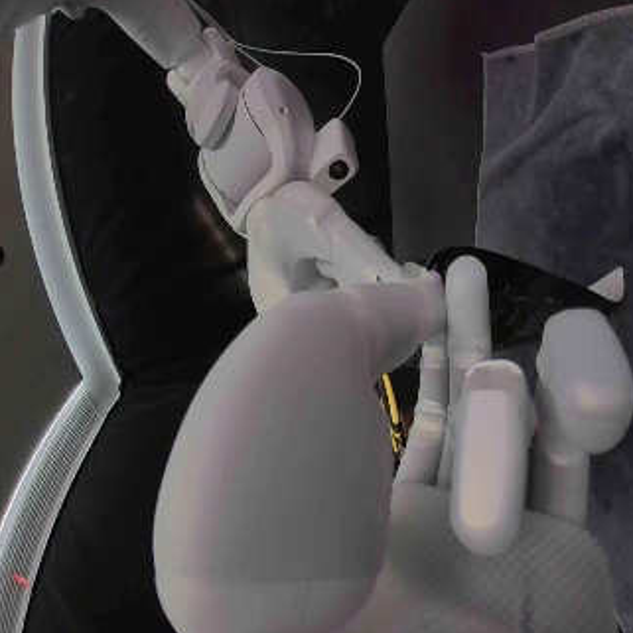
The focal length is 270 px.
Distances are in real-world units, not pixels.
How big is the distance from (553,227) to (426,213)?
0.914ft

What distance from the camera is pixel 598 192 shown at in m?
0.098

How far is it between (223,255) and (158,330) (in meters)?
0.524

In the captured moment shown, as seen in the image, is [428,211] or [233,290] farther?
[233,290]

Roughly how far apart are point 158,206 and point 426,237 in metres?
1.184

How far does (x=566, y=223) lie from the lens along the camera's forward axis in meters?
0.130

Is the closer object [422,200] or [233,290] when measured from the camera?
[422,200]

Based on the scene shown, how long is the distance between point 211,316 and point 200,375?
10.30 inches

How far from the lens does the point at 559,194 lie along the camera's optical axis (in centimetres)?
13.4

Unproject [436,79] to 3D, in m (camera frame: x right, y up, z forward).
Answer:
(0.148, 0.272, 0.299)

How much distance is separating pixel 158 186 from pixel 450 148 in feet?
4.001

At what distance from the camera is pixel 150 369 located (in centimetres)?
143.5

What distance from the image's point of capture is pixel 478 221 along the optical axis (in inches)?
10.03

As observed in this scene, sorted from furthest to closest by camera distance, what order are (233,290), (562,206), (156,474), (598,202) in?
(233,290) → (156,474) → (562,206) → (598,202)

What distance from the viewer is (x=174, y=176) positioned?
42.28 inches

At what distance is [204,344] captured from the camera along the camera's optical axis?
4.515ft

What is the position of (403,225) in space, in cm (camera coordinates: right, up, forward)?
(18.2, 16.2, 55.4)

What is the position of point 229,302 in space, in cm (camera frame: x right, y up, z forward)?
(-42.0, 5.8, 129.1)

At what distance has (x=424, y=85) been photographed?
13.38 inches

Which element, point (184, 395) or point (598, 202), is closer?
point (598, 202)

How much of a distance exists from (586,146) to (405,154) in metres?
0.410

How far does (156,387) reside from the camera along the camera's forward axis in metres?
1.380

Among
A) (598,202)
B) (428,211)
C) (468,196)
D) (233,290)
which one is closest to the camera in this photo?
(598,202)
